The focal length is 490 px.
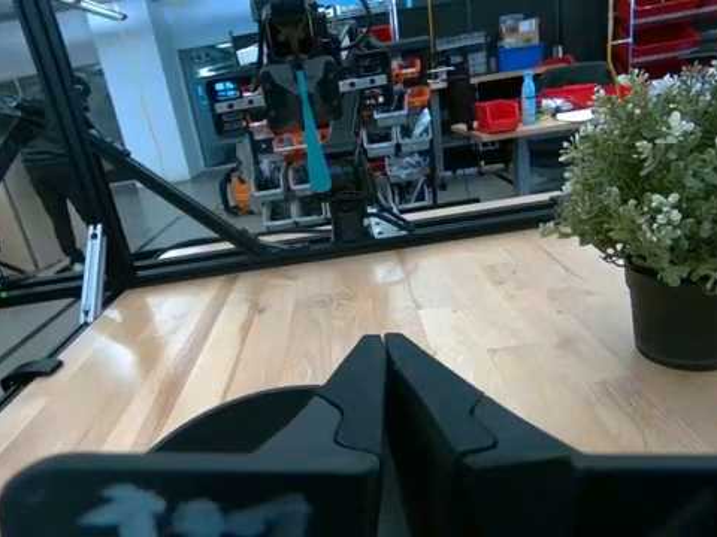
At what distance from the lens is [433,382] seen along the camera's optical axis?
0.260ft

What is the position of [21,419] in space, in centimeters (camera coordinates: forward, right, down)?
(42.1, -30.6, 13.8)

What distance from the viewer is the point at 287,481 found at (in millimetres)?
35

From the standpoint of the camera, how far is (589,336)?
1.409ft

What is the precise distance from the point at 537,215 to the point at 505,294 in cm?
23.2

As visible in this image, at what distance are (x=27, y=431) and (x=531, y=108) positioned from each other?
7.078 feet

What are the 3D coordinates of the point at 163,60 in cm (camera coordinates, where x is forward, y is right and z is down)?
(426.7, -175.6, -187.6)

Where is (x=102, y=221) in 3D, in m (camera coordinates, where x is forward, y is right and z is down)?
(0.673, -0.366, -0.067)

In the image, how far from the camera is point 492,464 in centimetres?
5.3

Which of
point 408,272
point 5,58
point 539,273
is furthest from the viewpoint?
point 5,58

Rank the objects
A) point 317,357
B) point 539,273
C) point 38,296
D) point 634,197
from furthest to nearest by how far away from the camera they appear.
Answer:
point 38,296, point 539,273, point 317,357, point 634,197

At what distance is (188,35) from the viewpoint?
4.207 meters

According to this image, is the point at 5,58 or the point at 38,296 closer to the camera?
the point at 38,296

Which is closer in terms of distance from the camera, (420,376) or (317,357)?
(420,376)

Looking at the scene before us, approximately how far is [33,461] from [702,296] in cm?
50.2

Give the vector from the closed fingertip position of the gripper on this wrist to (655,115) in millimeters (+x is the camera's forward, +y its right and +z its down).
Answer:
(208, 184, -116)

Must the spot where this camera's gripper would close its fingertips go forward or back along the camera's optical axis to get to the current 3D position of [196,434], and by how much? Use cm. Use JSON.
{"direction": "forward", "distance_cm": 14.6}

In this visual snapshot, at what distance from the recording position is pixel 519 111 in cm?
208.7

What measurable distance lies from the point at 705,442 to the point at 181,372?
41.8 centimetres

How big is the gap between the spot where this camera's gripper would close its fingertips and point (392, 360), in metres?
0.020

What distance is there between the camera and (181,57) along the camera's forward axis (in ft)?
13.953

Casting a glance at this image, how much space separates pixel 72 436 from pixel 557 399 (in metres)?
0.387

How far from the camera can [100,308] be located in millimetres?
640

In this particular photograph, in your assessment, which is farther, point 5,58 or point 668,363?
point 5,58

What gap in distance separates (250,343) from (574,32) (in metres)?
3.840

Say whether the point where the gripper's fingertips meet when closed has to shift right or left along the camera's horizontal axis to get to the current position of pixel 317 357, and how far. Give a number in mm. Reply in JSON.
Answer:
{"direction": "left", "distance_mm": 44}

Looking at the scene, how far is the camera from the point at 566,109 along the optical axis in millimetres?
2124
